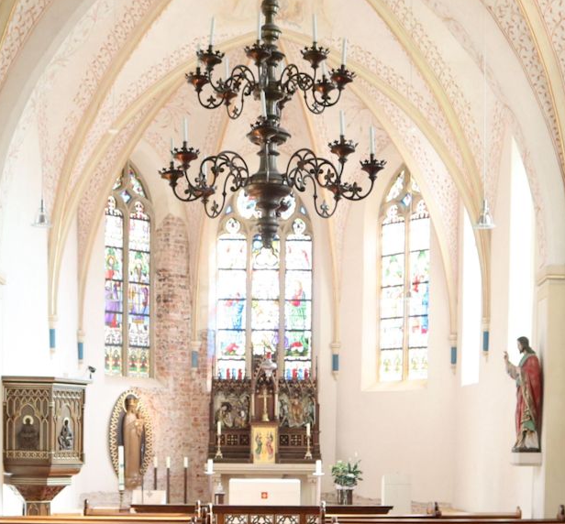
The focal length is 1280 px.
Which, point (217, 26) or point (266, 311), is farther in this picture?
point (266, 311)

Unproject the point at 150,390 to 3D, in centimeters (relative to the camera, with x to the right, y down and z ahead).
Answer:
(-252, 246, 2445)

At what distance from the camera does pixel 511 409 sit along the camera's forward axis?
58.6 ft

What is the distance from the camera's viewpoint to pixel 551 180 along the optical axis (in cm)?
1459

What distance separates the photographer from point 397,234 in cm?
2462

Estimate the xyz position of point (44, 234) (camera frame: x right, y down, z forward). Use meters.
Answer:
(-3.66, -0.43, 19.57)

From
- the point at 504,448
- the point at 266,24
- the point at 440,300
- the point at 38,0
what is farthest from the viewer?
the point at 440,300

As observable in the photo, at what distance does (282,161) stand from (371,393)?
4847 mm

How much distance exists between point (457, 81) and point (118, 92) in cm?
518

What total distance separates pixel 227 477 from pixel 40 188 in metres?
6.98

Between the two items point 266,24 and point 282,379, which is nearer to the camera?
point 266,24

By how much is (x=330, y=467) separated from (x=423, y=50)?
30.8 feet

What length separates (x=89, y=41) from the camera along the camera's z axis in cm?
1762

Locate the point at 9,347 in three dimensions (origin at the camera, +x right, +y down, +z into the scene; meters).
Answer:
(-3.66, 1.15, 17.14)

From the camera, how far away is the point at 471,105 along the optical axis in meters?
18.1

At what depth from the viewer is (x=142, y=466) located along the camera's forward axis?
23729 mm

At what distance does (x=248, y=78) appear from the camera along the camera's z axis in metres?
11.1

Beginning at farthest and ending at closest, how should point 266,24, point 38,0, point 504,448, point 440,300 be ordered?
1. point 440,300
2. point 504,448
3. point 38,0
4. point 266,24

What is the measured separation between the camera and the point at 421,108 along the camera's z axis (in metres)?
19.7

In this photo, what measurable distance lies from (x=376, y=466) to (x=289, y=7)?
361 inches

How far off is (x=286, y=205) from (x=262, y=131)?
848 millimetres

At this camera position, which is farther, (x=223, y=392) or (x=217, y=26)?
(x=223, y=392)

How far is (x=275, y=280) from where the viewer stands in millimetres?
25609
